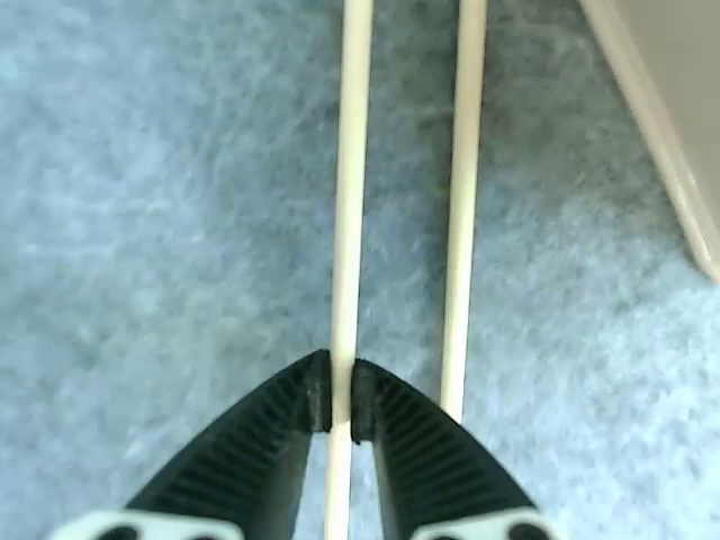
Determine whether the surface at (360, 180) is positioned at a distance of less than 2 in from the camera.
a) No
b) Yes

a)

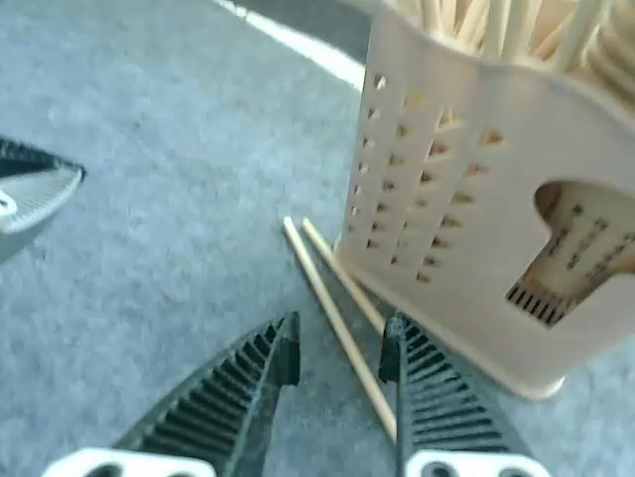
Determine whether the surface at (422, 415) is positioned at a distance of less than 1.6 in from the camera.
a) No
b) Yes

a)

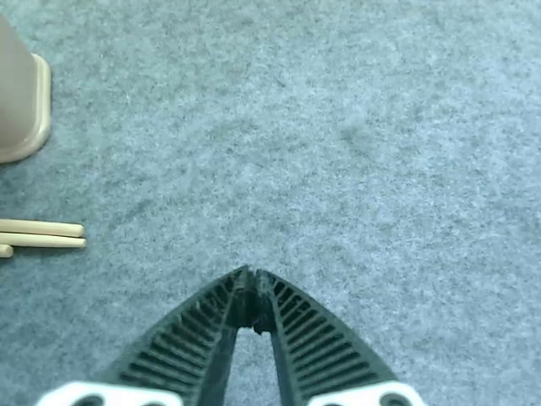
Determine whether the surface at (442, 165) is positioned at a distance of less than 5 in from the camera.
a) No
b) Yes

a)

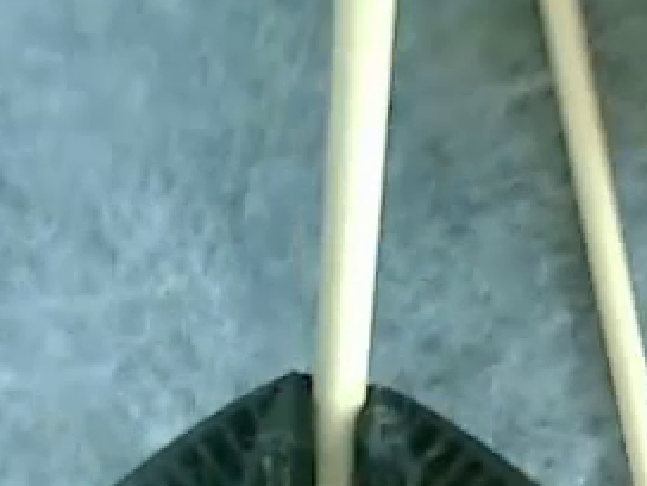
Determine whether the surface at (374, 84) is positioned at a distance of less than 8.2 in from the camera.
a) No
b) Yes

b)

